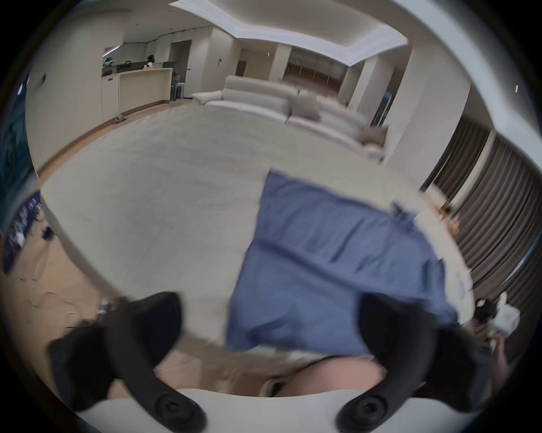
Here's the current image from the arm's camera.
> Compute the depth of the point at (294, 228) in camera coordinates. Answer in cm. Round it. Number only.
29
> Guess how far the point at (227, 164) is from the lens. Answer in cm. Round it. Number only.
38
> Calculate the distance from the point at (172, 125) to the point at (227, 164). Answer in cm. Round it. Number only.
41
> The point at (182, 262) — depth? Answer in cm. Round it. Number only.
19
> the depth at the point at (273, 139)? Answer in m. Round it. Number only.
0.60
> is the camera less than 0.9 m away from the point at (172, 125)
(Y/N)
Y
